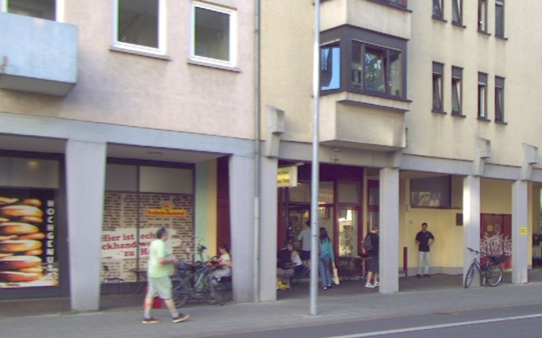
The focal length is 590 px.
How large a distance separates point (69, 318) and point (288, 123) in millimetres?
6825

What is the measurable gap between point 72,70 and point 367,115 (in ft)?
23.5

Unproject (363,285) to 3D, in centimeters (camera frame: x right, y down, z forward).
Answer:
(257, 307, 1580)

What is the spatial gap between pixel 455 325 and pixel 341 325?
191 centimetres

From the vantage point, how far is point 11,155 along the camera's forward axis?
46.9 feet

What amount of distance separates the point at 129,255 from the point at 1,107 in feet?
17.6

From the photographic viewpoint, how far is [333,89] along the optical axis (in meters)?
14.5

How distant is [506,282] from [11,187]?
13635 mm

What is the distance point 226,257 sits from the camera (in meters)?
15.6

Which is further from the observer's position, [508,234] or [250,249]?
[508,234]

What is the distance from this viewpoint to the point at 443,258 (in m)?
20.8

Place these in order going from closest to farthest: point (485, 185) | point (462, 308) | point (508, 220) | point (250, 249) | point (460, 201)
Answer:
1. point (462, 308)
2. point (250, 249)
3. point (460, 201)
4. point (508, 220)
5. point (485, 185)

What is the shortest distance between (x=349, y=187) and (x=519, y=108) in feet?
20.2

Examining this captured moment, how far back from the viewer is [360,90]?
571 inches

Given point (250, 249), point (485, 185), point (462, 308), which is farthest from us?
point (485, 185)

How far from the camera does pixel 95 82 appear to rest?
1242cm

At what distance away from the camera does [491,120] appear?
18.4 metres

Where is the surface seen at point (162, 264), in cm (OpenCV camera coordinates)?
(-202, 171, 1093)

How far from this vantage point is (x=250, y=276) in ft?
45.1

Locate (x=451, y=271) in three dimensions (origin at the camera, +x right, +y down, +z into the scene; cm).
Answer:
(612, 334, 1932)

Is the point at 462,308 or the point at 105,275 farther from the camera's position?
the point at 105,275

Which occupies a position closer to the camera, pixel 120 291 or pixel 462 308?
pixel 462 308

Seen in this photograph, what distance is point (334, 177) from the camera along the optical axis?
62.4ft
